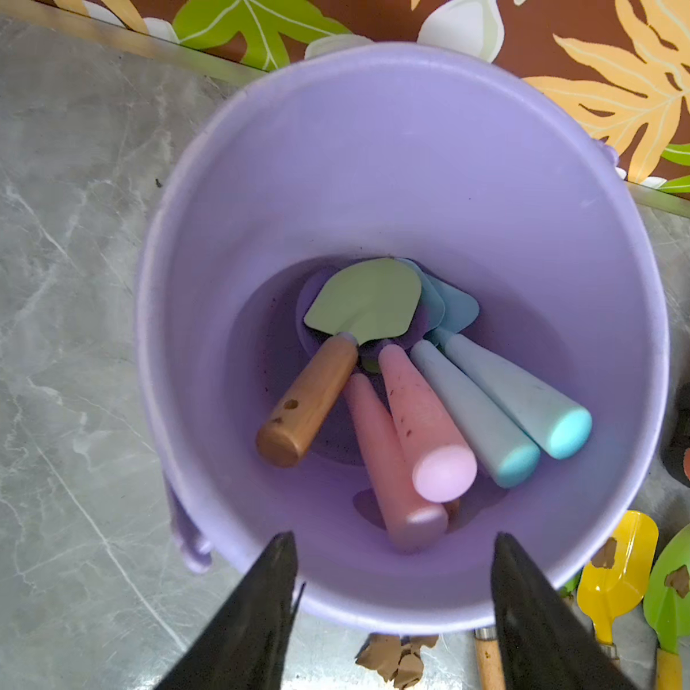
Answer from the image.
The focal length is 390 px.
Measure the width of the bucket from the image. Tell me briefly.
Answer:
20.3 centimetres wide.
